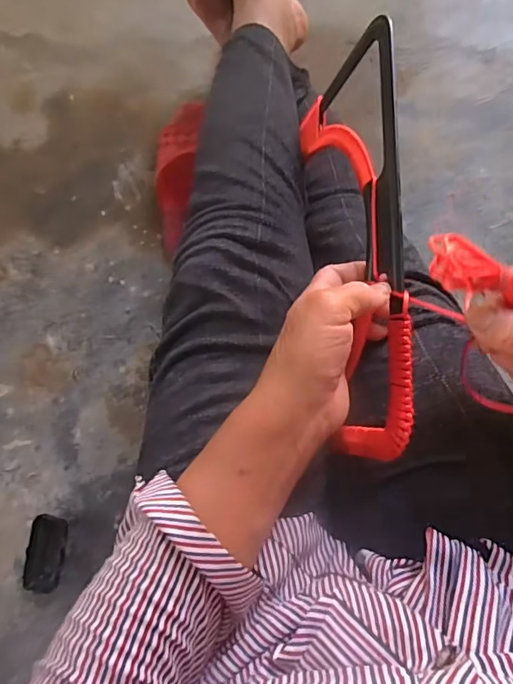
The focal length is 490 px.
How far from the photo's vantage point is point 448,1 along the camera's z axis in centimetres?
73.2

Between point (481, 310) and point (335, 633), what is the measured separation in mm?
196

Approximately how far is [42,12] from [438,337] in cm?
86.2

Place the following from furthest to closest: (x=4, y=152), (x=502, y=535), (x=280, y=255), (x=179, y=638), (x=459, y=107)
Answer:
(x=4, y=152)
(x=459, y=107)
(x=280, y=255)
(x=502, y=535)
(x=179, y=638)

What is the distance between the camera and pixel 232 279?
0.391 meters

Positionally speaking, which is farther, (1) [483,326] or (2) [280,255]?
(2) [280,255]

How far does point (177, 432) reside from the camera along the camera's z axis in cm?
37.3

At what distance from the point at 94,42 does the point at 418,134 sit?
546 millimetres

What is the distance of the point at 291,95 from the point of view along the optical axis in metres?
0.546

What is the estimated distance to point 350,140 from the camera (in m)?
0.407

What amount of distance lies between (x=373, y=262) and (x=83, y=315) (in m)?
0.535

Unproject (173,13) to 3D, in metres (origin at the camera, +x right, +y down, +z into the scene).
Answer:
(-0.138, -0.547, 0.816)

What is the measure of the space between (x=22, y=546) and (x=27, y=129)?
65.7cm

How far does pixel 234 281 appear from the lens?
15.38 inches

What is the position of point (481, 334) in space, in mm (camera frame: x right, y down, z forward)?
(129, -4, 281)

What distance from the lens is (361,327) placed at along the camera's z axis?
375mm

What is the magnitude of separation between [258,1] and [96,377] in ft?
1.781

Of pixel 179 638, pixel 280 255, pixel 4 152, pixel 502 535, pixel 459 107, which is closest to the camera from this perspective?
pixel 179 638

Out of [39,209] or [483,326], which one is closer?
[483,326]

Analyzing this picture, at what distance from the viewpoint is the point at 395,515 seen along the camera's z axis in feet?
1.106

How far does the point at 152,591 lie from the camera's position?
0.267 m

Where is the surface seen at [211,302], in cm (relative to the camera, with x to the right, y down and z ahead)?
(-3.6, -3.1, 38.8)
